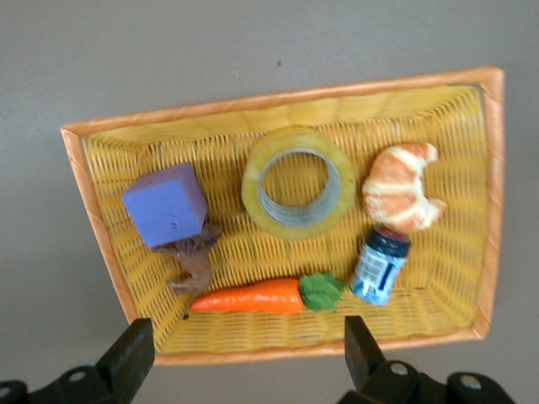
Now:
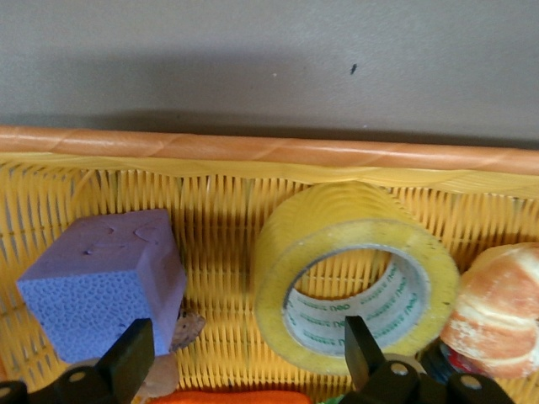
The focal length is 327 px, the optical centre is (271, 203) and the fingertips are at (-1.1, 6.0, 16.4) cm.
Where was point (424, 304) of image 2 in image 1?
[339, 183]
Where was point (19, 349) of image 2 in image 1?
[123, 248]
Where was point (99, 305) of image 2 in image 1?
[161, 203]
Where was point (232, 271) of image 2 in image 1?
[234, 197]
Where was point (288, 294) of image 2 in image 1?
[259, 187]
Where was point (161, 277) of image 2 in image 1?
[191, 191]
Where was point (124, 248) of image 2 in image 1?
[170, 176]
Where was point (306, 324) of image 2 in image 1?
[278, 214]
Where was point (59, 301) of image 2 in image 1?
[142, 204]
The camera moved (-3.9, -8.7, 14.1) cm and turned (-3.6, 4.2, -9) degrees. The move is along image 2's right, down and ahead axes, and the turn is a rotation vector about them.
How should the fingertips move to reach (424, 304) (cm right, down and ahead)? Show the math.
Match in image 1: (339, 183)
Lens distortion: small
Corrected for the turn = (339, 183) rotated by (3.6, -4.2, 9) degrees = (319, 172)
Shift in y = 172 - 304 = -132 px
Pixels from centre = 172 - 203 = -31 px
Depth = (focal length × move down - pixels from centre × move ahead) / shift = (327 × (-8.7) - (-31) × 14.1) / (-132) = (-2844.9 - (-437.1)) / (-132) = -2407.8 / (-132) = 18.2 cm
Right of the camera = (x - centre x) × depth / focal length = (424 - 271) × 18.2 / 327 = 8.5 cm
Down from the camera = (y - centre y) × depth / focal length = (304 - 203) × 18.2 / 327 = 5.6 cm
From the fingertips = (right, down, depth) - fingertips = (8.5, 5.6, 18.2) - (-1.1, 6.0, 16.4) = (9.6, -0.4, 1.8) cm
If I closed now, would that point be between the fingertips? no
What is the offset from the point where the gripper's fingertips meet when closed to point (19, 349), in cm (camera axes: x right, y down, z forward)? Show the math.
Match in image 1: (123, 248)
Lens distortion: small
Corrected for the turn = (123, 248) rotated by (3.6, -4.2, 9) degrees = (90, 202)
Shift in y = 202 - 349 = -147 px
Pixels from centre = 202 - 203 = -1 px
Depth = (focal length × move down - pixels from centre × move ahead) / shift = (327 × (-8.7) - (-1) × 14.1) / (-147) = (-2844.9 - (-14.1)) / (-147) = -2830.8 / (-147) = 19.3 cm
Right of the camera ≈ -15.0 cm
Down from the camera ≈ 8.8 cm
From the fingertips = (right, down, depth) - fingertips = (-15.0, 8.8, 19.3) - (-1.1, 6.0, 16.4) = (-13.9, 2.8, 2.9) cm
If I closed now, would that point be between the fingertips? no
